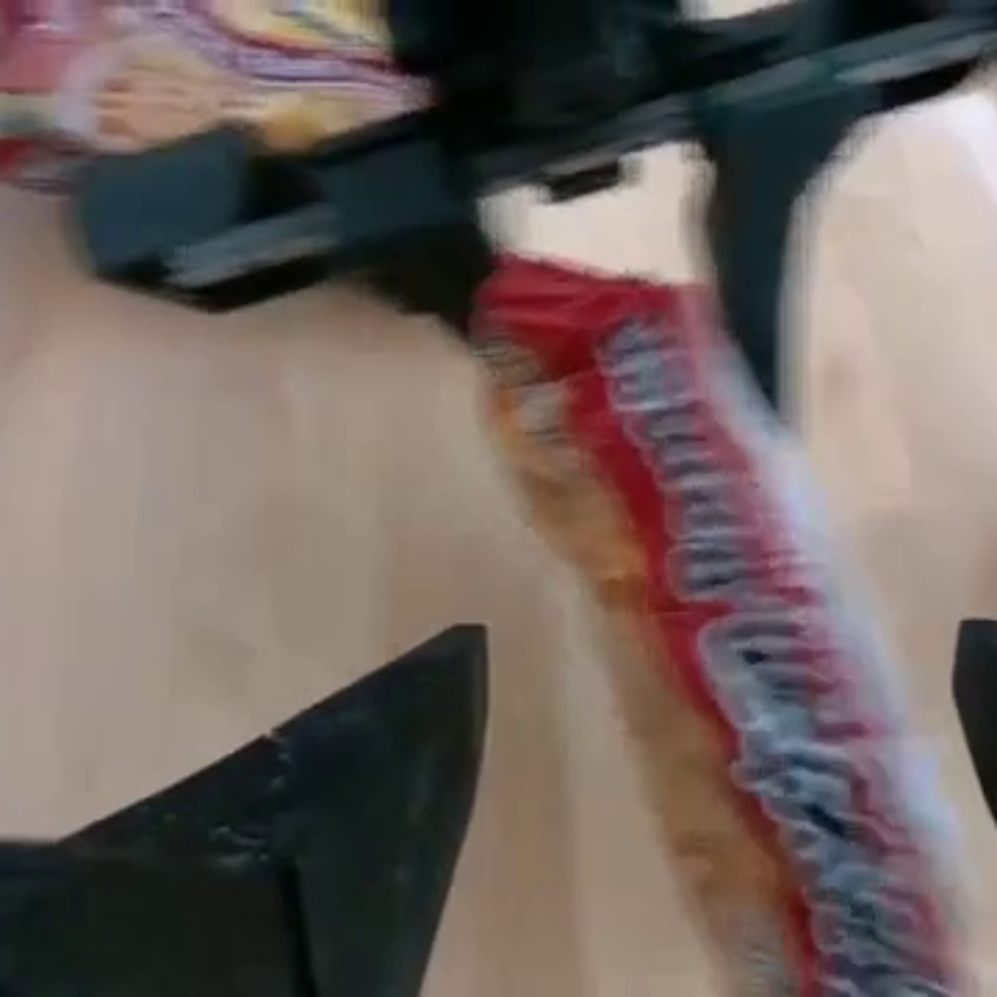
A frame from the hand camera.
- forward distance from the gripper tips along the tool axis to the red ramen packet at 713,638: 0.006 metres
